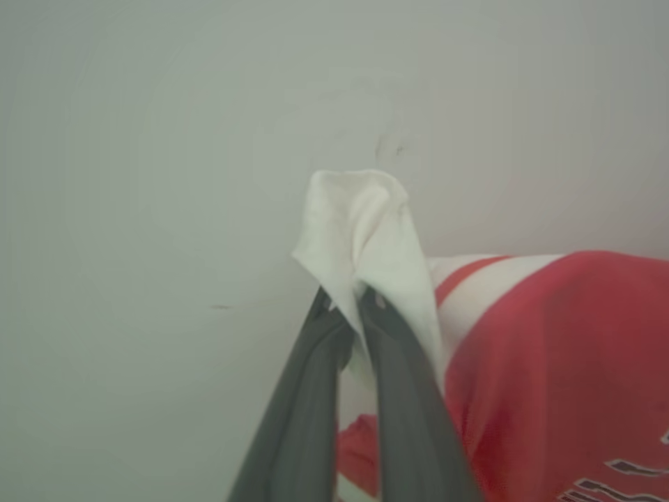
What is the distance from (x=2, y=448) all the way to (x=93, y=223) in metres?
0.23

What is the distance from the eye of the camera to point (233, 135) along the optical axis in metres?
0.20

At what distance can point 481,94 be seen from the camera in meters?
0.19

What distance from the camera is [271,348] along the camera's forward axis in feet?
0.82

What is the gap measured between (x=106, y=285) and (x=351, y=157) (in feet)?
0.59

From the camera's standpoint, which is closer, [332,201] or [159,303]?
[332,201]

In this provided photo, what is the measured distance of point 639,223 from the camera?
0.691 ft

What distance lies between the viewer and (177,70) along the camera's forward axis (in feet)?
0.62

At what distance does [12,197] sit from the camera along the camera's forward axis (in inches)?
8.52

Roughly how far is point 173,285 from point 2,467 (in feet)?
0.80

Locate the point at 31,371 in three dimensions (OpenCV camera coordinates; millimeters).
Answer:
(-219, 88, 264)

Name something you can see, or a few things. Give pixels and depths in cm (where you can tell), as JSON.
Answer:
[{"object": "pale plain wall", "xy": [136, 139], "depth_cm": 20.2}, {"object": "garment", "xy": [625, 334]}]

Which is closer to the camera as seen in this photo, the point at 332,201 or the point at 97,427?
the point at 332,201

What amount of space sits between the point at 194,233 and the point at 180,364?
3.99 inches

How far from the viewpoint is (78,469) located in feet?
0.98

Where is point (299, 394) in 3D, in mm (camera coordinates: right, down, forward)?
(-6, 26, 63)

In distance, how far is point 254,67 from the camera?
186 millimetres

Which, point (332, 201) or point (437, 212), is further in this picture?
point (437, 212)
